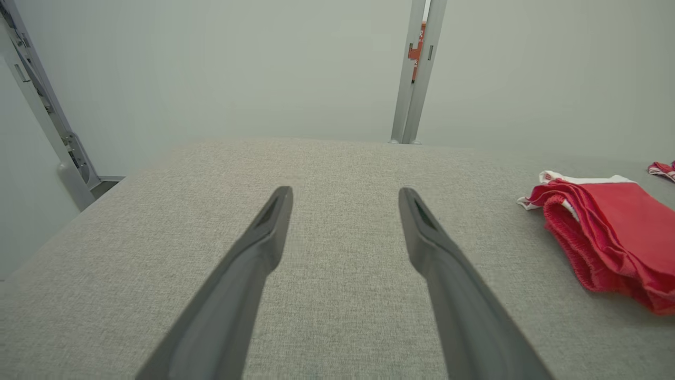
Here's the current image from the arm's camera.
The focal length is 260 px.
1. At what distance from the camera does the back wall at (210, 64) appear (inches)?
26.1 inches
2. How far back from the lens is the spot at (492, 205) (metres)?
0.298 metres
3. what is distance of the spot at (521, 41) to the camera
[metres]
0.630 metres
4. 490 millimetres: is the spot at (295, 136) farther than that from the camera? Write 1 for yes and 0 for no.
1
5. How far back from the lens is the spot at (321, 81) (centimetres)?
68.8 centimetres
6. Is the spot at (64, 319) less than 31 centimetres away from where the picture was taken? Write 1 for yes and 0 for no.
1
